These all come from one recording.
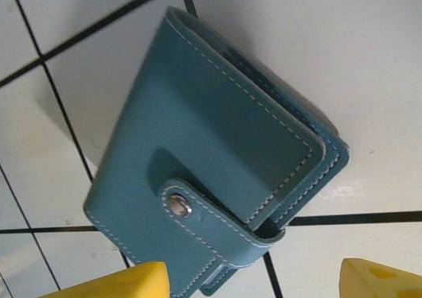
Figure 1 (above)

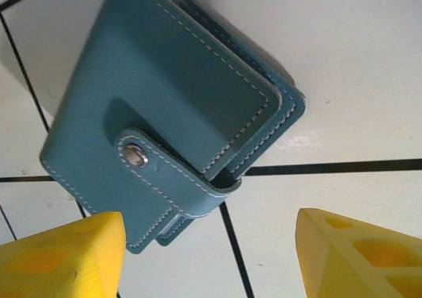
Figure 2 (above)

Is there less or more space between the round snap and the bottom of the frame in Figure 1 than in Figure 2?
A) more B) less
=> B) less
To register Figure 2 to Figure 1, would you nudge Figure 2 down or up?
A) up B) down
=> B) down
